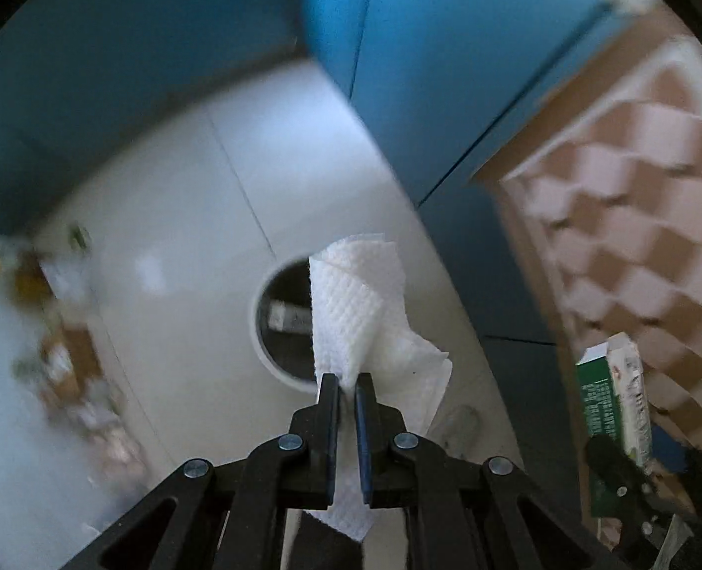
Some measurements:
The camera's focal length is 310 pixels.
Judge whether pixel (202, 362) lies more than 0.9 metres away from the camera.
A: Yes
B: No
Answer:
B
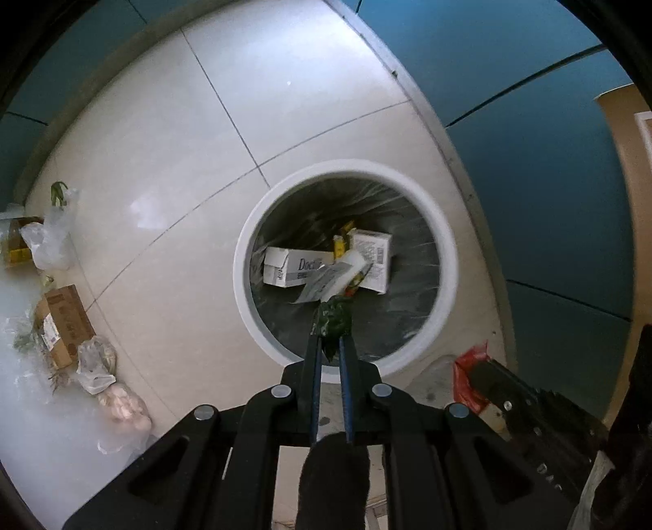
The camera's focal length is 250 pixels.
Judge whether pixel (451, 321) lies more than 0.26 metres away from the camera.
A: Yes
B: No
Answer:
A
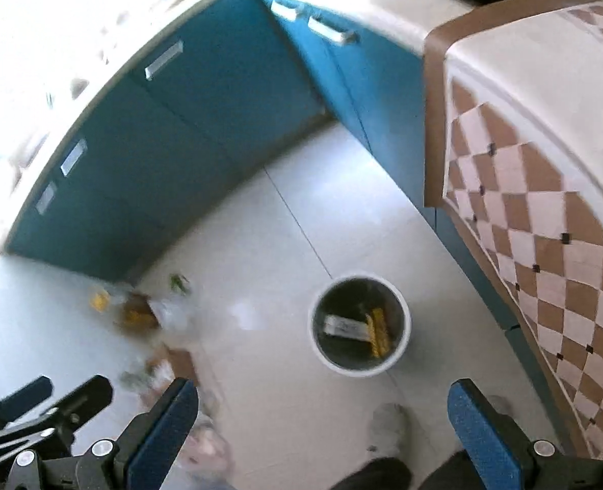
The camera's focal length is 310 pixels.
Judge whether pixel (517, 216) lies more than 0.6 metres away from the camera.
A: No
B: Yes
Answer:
A
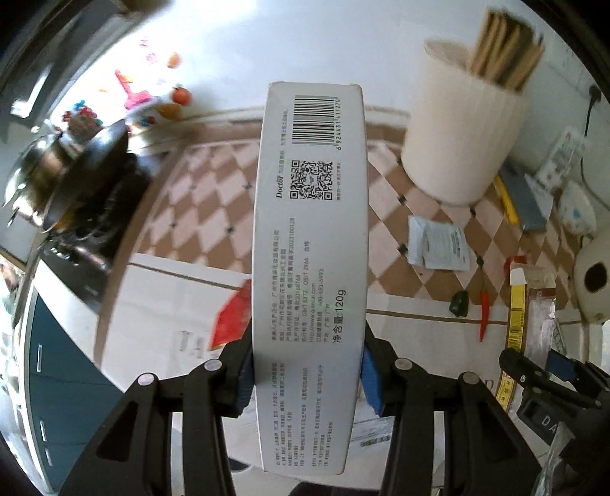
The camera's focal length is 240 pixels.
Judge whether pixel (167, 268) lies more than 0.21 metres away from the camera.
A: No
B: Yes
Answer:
B
